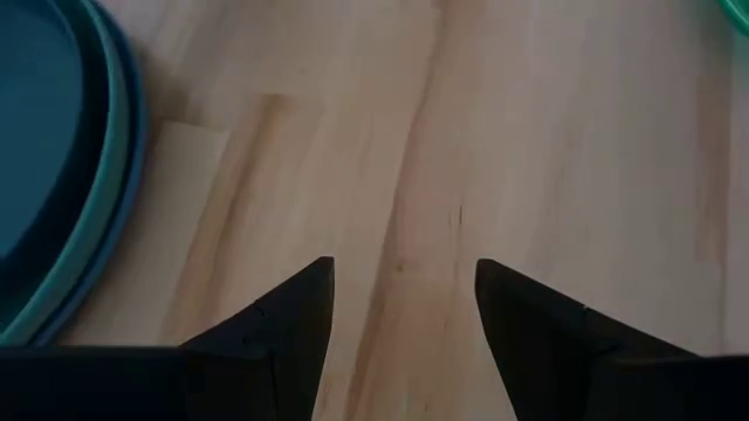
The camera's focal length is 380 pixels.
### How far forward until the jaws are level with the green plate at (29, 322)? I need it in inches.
Approximately 1.0 inches.

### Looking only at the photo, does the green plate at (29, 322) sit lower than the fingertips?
Yes.

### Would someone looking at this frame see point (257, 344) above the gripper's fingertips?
No.

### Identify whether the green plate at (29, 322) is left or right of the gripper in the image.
The green plate at (29, 322)? left.

